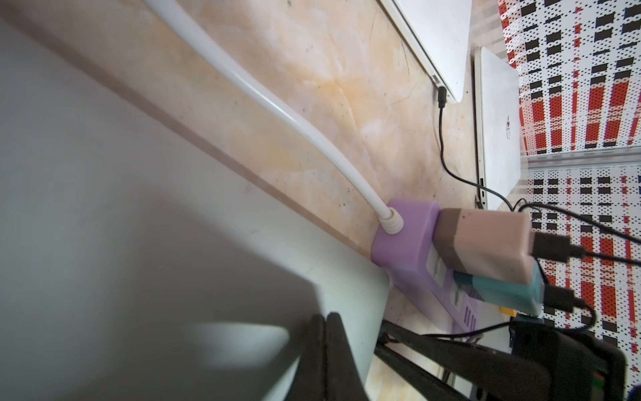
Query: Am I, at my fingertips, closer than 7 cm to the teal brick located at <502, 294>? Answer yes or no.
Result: No
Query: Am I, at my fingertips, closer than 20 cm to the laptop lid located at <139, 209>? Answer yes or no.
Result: Yes
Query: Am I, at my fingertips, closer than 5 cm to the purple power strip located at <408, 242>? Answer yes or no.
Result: No
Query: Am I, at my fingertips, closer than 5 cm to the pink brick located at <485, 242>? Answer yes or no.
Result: No
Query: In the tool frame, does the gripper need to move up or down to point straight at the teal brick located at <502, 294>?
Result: Down
